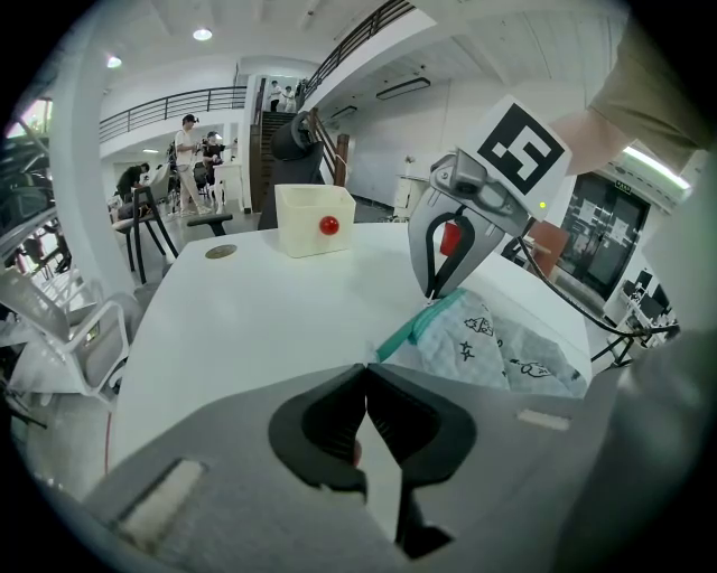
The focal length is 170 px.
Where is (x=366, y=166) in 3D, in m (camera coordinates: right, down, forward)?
(0.184, -2.921, 3.807)

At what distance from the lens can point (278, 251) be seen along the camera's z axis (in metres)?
0.274

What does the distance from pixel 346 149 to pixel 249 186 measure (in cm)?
164.7

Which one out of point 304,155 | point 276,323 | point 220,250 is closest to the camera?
point 276,323

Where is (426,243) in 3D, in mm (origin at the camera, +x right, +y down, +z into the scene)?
(67, -38, 162)

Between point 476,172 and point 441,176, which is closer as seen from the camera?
point 476,172

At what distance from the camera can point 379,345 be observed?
0.147 m

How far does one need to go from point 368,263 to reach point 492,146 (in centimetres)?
22.1

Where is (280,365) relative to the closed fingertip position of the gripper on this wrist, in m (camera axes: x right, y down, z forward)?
(-0.070, 0.014, 0.008)

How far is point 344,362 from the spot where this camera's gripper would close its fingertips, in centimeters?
3.1

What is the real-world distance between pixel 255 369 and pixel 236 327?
5.3 cm

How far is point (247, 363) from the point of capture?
114mm

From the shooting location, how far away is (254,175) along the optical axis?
2.052 metres

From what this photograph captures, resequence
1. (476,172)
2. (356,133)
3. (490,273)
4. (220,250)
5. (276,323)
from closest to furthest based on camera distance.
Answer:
1. (476,172)
2. (276,323)
3. (220,250)
4. (490,273)
5. (356,133)

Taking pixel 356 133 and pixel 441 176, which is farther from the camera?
pixel 356 133

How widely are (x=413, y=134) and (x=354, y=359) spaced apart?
3.782 m

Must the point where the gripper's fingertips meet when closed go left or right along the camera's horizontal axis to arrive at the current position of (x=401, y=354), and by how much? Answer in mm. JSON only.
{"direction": "right", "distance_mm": 30}

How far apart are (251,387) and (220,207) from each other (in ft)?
10.353

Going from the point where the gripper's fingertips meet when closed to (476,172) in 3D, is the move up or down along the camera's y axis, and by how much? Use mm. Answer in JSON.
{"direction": "up", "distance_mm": 134}

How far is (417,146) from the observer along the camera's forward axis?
2507 mm

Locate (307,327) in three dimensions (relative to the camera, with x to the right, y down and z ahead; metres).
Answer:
(-0.050, 0.045, 0.155)

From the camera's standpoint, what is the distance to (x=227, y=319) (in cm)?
14.4

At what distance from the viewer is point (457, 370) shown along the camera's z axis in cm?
12.1

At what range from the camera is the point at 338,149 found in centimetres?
236.4

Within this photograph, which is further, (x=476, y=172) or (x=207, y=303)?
(x=207, y=303)

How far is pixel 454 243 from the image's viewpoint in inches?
13.21

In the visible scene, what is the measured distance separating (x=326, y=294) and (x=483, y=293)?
0.256m
